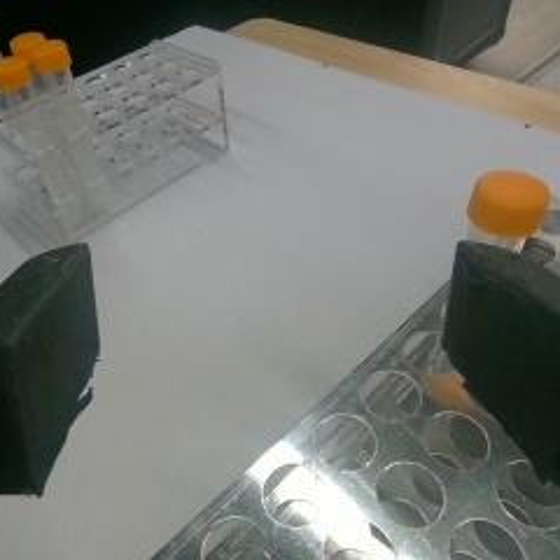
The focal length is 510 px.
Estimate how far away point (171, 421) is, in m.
0.25
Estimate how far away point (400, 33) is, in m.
1.49
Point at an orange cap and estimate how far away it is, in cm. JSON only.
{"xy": [509, 204], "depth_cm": 14.6}
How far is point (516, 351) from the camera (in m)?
0.08
